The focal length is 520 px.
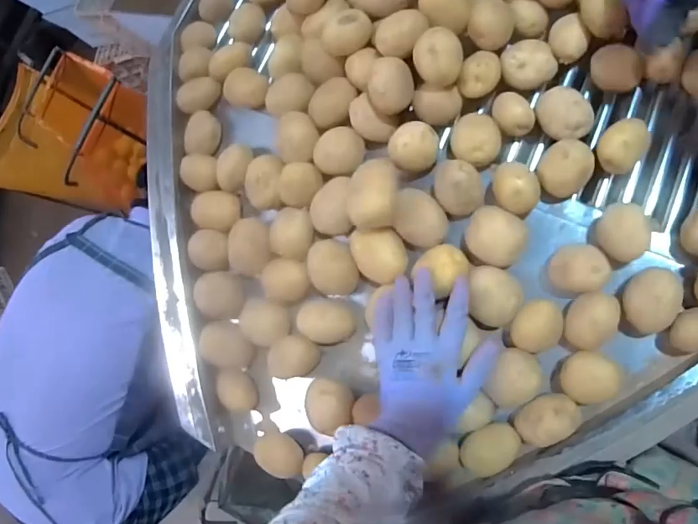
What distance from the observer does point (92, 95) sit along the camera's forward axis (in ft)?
3.534

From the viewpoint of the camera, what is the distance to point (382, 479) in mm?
434

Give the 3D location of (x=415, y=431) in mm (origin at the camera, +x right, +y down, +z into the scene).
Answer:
(58, 162, 472)

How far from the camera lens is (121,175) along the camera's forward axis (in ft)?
4.556

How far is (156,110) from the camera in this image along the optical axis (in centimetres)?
73.8

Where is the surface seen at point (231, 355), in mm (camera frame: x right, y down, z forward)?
(-156, 120, 657)

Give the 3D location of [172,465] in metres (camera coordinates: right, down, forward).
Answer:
(-0.327, 0.354, 0.832)

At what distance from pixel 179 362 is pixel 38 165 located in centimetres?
89.3

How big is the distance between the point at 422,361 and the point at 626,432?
0.217 meters

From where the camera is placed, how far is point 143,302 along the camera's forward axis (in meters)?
0.793

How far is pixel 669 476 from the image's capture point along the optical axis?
38.1 centimetres

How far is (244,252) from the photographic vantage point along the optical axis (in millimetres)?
646

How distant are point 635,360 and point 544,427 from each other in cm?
11.9

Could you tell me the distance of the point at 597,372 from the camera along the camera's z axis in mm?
463

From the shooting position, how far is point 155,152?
718mm

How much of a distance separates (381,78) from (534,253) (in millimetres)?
259
